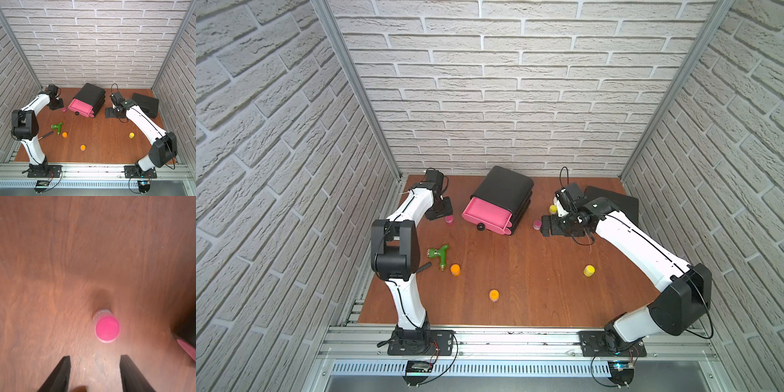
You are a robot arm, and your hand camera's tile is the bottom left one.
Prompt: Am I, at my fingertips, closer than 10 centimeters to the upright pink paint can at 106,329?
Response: yes

